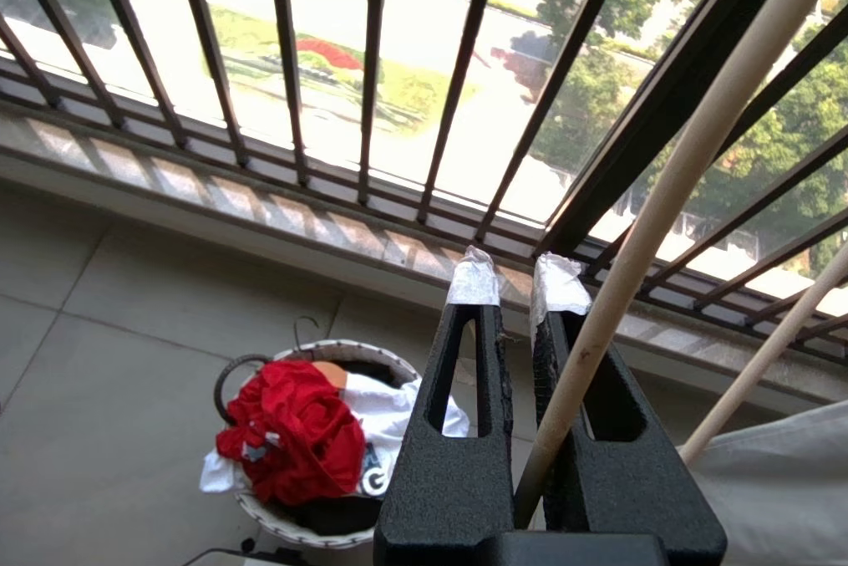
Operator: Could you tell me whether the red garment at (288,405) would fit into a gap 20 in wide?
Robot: yes
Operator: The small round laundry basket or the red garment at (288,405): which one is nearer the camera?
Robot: the red garment
